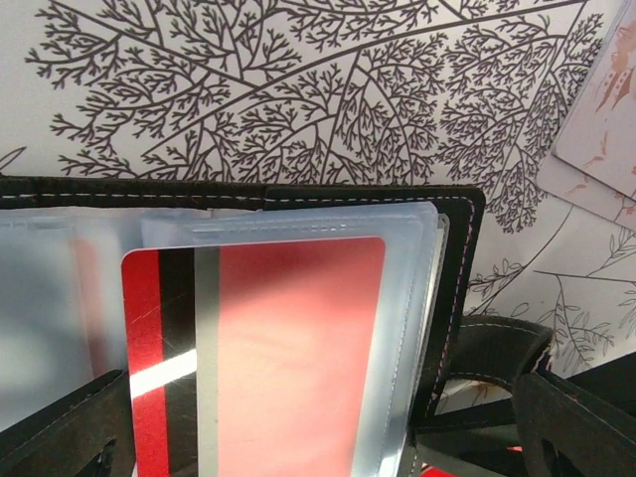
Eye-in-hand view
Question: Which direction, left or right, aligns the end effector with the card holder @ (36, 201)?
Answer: left

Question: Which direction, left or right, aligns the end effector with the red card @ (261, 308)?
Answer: left

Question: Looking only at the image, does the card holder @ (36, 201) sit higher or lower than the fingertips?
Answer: higher

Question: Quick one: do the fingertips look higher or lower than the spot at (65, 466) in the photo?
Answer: higher

